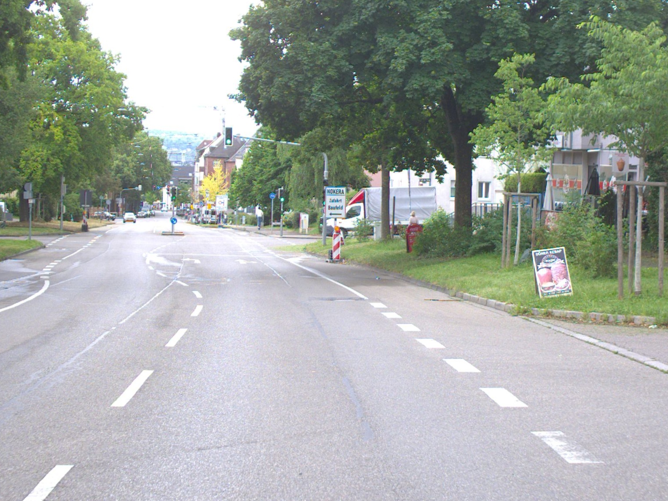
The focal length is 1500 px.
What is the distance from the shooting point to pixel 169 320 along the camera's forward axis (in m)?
23.2

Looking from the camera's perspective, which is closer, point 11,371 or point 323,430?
point 323,430

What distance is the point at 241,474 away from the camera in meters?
9.34

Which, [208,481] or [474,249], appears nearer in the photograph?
[208,481]

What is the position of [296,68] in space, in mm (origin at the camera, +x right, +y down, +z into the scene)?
(-1078, -5142, 42778)

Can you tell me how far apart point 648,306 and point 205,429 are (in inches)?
513

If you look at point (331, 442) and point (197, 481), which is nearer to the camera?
point (197, 481)

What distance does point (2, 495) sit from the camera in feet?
28.0

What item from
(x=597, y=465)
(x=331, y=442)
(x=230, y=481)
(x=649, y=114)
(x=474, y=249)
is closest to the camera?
(x=230, y=481)

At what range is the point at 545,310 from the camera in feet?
80.2

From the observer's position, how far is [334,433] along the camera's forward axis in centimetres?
1120

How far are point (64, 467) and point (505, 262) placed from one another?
1166 inches

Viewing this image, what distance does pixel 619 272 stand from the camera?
28986 millimetres

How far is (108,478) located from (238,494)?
1034 mm

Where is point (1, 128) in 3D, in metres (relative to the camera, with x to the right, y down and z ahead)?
(-12.27, -4.46, 55.14)

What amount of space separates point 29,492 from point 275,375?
22.2 feet

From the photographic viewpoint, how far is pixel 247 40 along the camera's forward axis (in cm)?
4349

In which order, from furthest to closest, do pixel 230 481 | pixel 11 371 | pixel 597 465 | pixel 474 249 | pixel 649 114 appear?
1. pixel 474 249
2. pixel 649 114
3. pixel 11 371
4. pixel 597 465
5. pixel 230 481

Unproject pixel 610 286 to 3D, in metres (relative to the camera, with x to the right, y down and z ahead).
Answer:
(4.89, 0.64, 26.58)

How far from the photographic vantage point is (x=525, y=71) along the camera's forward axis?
35.5m

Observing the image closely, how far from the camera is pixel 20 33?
3919cm

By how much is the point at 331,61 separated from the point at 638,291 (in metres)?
18.7

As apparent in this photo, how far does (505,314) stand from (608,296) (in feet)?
5.59
